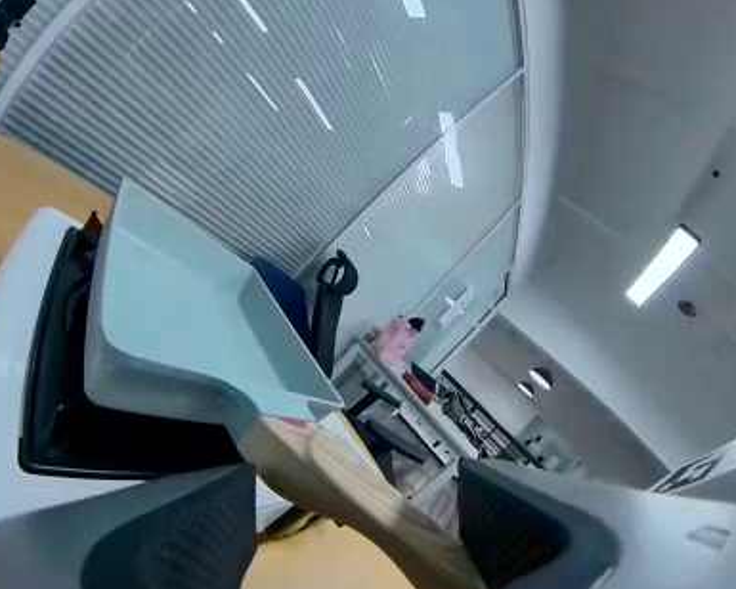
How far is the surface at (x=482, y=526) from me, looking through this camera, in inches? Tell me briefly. Relative to the camera, the surface at (x=482, y=526) sits at a depth of 2.5 in.
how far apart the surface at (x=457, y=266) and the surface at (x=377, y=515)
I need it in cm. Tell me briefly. As the crow flies, the surface at (x=457, y=266) to the surface at (x=377, y=515) is 223.1 cm.
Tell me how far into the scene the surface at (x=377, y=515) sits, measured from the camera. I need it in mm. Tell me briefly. The surface at (x=377, y=515) sits 67 mm from the camera.
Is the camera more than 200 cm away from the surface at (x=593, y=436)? yes
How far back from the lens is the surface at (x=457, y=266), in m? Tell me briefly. Along the camera's viewing axis, the surface at (x=457, y=266) is 2.171 m out.
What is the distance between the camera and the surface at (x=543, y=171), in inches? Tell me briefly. In this image, the depth of the surface at (x=543, y=171) is roughly 82.3 in.
